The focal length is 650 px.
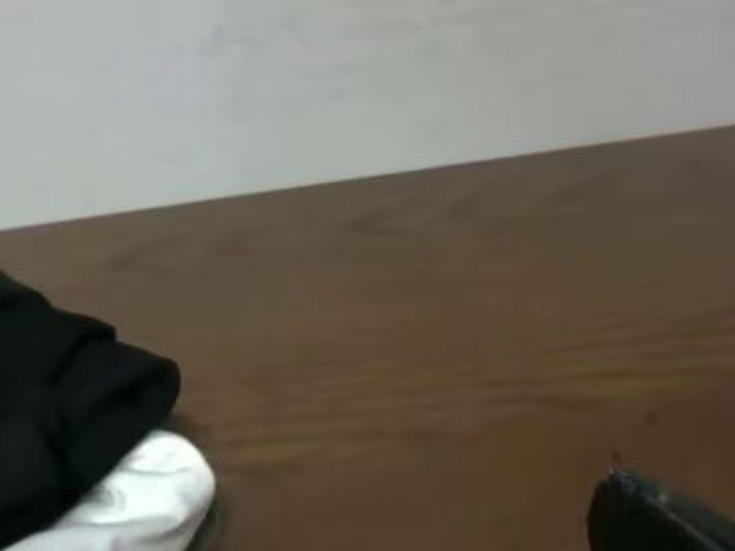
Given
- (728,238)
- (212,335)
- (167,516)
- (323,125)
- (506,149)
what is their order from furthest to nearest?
(506,149)
(323,125)
(728,238)
(212,335)
(167,516)

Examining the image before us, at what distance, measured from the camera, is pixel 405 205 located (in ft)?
1.95

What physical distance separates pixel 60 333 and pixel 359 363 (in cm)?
18.4

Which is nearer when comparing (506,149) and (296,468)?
(296,468)

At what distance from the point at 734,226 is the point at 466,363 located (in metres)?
0.29

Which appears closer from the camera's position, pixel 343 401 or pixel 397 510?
pixel 397 510

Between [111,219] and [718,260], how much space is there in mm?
502

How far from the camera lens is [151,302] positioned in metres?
0.45

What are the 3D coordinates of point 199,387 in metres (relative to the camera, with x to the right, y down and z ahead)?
(-0.101, 0.067, 0.375)

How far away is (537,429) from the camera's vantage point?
13.77 inches

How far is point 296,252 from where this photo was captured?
0.52m

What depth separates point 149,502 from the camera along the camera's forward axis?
23.7 cm

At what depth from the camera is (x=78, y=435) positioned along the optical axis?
236 millimetres

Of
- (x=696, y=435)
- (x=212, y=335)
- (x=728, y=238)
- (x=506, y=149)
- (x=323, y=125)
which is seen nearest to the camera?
(x=696, y=435)

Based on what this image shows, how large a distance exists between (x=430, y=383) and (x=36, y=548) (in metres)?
0.23

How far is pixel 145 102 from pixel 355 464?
383 mm

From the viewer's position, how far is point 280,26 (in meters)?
0.56

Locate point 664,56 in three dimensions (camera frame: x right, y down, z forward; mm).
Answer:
(297, -222, 686)

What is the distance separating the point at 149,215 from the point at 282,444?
0.33m

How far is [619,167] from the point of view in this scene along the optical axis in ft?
2.16

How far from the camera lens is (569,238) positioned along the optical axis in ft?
1.75

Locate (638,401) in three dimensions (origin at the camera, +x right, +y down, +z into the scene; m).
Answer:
(0.146, 0.069, 0.369)

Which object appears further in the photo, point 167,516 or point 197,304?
point 197,304
